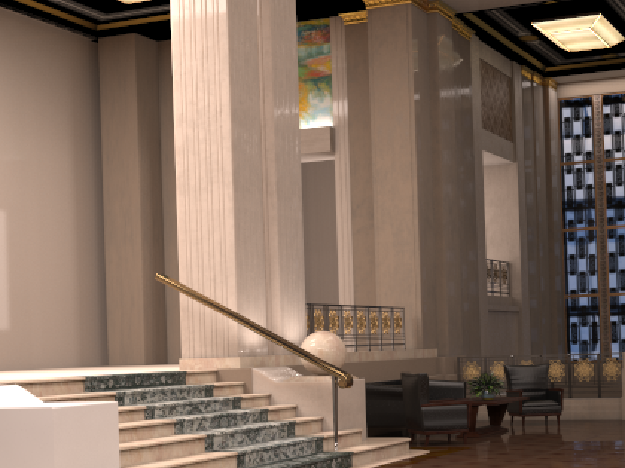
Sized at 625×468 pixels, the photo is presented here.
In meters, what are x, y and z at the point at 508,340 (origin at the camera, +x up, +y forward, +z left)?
(-1.93, 23.49, -3.53)

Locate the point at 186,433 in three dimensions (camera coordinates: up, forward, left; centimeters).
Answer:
(-175, 1143, 110)

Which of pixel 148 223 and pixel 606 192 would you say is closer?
pixel 148 223

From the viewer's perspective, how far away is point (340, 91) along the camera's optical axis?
20.7 m

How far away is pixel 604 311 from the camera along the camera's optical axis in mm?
26028

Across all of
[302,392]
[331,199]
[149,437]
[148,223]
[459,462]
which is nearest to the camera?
[149,437]

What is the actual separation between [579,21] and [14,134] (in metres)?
9.32

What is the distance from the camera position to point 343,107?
67.9 feet

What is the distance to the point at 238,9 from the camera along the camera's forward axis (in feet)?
47.4

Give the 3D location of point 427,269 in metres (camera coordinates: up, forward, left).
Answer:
(-0.54, 19.53, -1.72)

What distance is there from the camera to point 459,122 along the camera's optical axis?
833 inches

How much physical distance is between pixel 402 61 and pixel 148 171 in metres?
4.74

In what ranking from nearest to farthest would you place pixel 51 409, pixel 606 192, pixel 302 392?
pixel 51 409 < pixel 302 392 < pixel 606 192

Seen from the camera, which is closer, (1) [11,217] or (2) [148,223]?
(1) [11,217]

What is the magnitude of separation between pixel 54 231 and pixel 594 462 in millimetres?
11027

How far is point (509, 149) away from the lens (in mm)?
24105

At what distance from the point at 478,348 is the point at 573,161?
6.55m

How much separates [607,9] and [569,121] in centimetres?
527

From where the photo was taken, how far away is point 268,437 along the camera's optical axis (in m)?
12.3

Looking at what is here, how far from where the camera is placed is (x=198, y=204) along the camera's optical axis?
14.2 meters

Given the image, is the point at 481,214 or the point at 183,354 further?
the point at 481,214

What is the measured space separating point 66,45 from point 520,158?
8.60m

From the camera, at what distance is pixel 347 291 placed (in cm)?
2046
